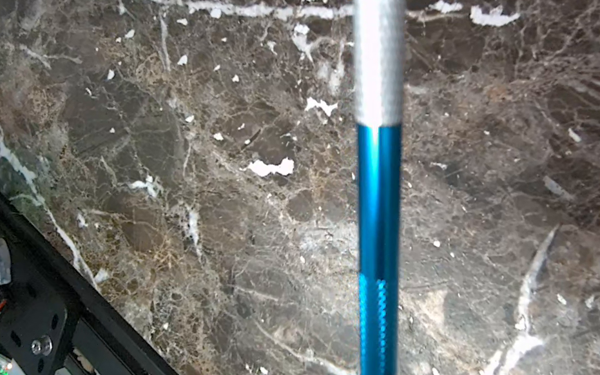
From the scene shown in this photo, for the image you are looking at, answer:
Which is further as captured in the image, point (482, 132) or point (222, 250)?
point (222, 250)

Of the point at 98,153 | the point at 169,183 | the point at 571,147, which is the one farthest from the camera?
the point at 98,153

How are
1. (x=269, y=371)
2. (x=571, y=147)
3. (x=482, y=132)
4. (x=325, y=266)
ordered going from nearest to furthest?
1. (x=571, y=147)
2. (x=482, y=132)
3. (x=325, y=266)
4. (x=269, y=371)

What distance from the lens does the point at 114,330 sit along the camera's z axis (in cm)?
32.5

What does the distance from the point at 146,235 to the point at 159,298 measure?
0.04 meters

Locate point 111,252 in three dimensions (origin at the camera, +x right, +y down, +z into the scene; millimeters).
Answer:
(-126, 41, 327)

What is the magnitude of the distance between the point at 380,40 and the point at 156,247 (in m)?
0.27

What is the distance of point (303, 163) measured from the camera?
0.777 feet

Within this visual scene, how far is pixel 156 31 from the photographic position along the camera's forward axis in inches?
11.86

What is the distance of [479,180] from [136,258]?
231mm

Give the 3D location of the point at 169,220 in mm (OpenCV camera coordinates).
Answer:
(-80, 19, 295)

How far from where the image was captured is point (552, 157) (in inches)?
6.55

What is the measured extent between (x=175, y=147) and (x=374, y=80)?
24.4 cm

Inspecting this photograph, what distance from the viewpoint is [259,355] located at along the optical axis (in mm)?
255

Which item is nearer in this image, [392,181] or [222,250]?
[392,181]

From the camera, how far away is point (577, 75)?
0.16m

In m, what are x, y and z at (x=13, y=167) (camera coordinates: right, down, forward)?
(-0.227, -0.017, 0.397)

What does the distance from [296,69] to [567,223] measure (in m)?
0.15

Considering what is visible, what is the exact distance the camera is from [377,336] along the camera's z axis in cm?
7.9

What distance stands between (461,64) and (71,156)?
29.1 cm

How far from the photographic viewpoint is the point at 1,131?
0.41 meters

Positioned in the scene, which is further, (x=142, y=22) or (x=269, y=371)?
(x=142, y=22)

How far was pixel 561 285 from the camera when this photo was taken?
16.5cm
